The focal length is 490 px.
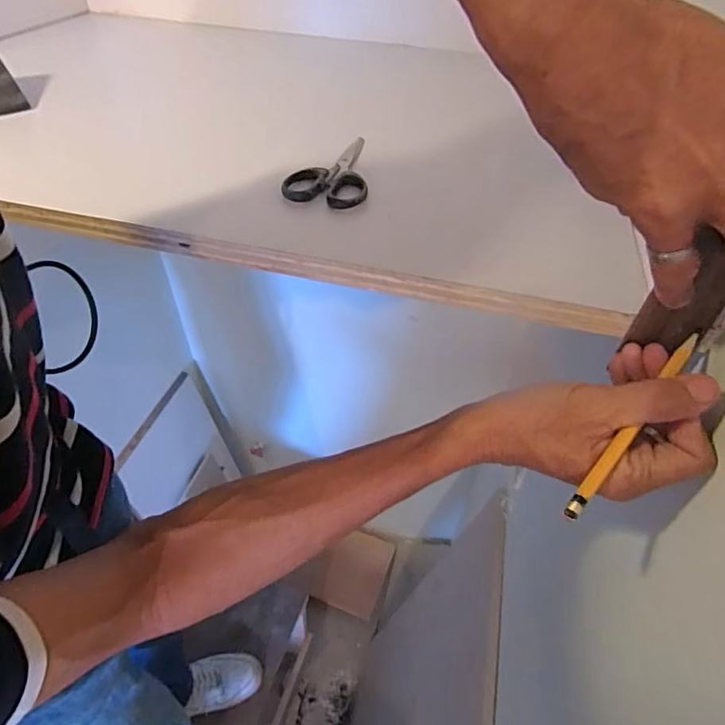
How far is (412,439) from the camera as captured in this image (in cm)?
31.4

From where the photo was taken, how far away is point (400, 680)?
4.089 feet

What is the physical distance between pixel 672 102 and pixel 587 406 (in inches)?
5.90

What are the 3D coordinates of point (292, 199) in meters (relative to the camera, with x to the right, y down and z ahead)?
(-0.052, -0.121, 0.367)

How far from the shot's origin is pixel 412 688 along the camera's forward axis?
1207 mm

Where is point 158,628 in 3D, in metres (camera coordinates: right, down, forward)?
(-0.126, 0.165, 0.305)

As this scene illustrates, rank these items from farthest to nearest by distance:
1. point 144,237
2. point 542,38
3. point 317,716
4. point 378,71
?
point 317,716 > point 378,71 > point 144,237 > point 542,38

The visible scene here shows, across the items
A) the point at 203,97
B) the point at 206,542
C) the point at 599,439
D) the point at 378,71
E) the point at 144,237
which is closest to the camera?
the point at 599,439

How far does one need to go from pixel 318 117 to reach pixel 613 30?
70.1 centimetres

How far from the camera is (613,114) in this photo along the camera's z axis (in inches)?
7.88

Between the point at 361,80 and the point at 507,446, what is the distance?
2.217 feet

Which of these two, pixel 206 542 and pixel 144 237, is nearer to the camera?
pixel 206 542

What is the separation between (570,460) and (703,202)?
14.2cm

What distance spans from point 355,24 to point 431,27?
10.7 cm

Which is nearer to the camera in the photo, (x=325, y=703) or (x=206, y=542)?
(x=206, y=542)

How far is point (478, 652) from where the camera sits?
124.9cm

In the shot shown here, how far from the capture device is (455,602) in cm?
142.5

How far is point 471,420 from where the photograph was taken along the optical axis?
11.74 inches

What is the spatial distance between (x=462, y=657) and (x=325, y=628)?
451 millimetres

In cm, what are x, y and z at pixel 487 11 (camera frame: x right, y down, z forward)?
(5.2, -14.6, 20.5)

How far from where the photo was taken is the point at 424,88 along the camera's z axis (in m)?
0.740

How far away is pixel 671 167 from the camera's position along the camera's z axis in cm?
19.9
